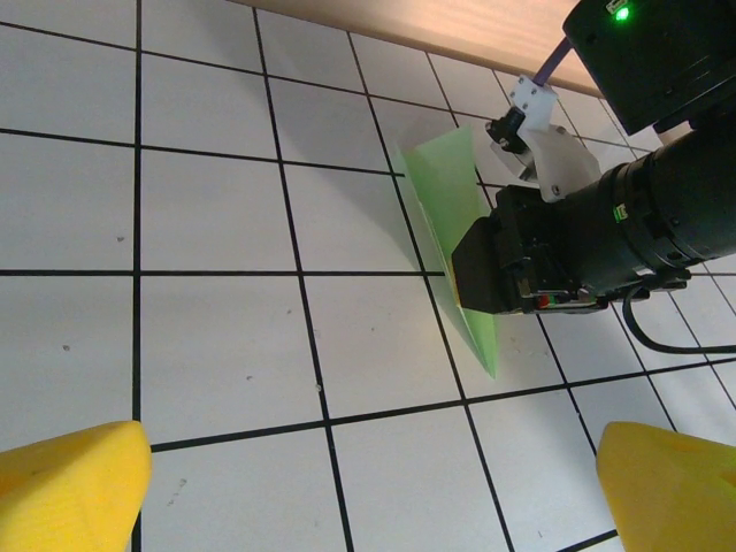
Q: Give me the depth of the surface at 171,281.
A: approx. 0.270 m
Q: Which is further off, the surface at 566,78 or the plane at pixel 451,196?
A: the surface at 566,78
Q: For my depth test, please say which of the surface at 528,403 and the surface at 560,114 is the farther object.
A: the surface at 560,114
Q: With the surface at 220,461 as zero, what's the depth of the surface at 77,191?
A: approx. 0.042 m
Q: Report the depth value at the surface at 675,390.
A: approx. 0.400 m
